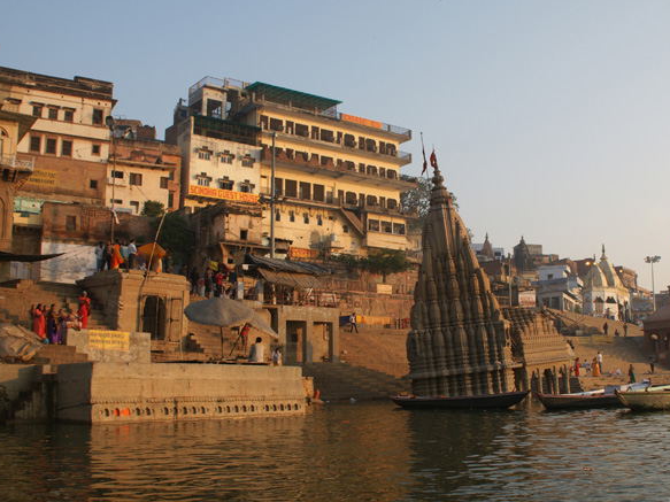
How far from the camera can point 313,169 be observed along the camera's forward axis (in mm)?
63692

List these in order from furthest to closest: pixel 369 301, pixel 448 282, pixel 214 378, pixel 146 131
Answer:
pixel 146 131
pixel 369 301
pixel 448 282
pixel 214 378

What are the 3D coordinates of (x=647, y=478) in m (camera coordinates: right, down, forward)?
(5.04, 3.68, 12.32)

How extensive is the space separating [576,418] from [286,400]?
935cm

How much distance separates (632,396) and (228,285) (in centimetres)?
1896

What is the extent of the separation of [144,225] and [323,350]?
18125mm

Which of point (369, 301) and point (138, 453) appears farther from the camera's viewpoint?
point (369, 301)

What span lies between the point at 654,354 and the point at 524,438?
49927 mm

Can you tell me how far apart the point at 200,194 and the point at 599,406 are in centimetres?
3693

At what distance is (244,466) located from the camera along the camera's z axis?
1314cm

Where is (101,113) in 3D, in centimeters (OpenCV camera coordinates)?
(-1626, -965, 5594)

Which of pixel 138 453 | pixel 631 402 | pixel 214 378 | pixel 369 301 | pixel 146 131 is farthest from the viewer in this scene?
pixel 146 131

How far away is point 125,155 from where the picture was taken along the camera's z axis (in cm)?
5756

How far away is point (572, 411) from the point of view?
2838 centimetres

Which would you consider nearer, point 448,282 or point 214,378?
point 214,378

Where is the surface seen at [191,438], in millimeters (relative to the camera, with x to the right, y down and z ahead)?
(-3110, 4073, 17288)

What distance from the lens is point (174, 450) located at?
1502 centimetres

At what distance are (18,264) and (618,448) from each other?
3861cm

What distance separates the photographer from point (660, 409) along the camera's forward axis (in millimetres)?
27177

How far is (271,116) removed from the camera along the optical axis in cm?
6416

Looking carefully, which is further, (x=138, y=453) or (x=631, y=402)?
(x=631, y=402)

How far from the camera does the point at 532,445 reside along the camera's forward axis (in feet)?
55.9

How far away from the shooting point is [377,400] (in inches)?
1427
